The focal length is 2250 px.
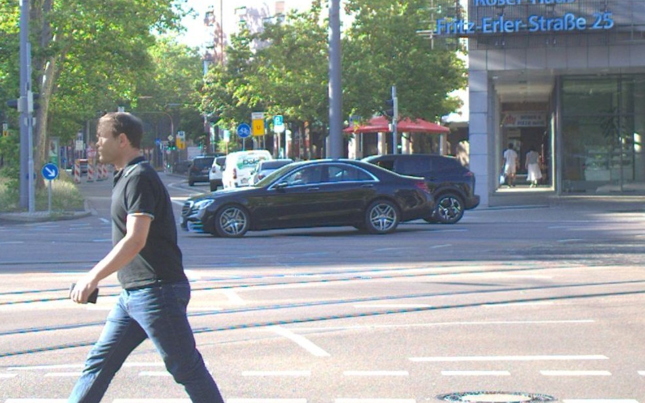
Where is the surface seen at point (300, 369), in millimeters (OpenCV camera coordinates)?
(-162, 1224, 16531)

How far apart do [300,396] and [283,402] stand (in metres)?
0.48

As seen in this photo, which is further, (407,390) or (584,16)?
(584,16)

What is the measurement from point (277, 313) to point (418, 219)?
23.1 metres

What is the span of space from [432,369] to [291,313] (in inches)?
233

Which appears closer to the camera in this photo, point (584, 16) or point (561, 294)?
point (561, 294)

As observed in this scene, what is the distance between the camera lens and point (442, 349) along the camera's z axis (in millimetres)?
18092

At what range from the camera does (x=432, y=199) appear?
149 ft

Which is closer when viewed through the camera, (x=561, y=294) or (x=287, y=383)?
(x=287, y=383)

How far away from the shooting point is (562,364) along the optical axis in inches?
672

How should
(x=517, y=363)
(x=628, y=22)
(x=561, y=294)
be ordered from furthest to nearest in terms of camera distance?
1. (x=628, y=22)
2. (x=561, y=294)
3. (x=517, y=363)

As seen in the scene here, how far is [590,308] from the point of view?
74.0ft

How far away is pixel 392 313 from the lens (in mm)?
22297

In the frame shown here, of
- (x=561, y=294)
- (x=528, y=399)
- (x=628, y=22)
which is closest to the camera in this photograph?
(x=528, y=399)

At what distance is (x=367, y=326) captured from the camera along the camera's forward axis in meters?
20.6

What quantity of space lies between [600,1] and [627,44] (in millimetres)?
1425

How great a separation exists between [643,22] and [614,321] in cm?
4267

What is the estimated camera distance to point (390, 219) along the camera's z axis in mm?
45111

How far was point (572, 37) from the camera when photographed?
210ft

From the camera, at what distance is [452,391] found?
1503 centimetres

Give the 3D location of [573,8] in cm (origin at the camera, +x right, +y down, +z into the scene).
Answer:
(704, -538, 6367)

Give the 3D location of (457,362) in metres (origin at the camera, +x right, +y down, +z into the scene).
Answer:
(1.02, 1.20, 17.00)

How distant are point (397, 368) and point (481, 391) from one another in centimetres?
165
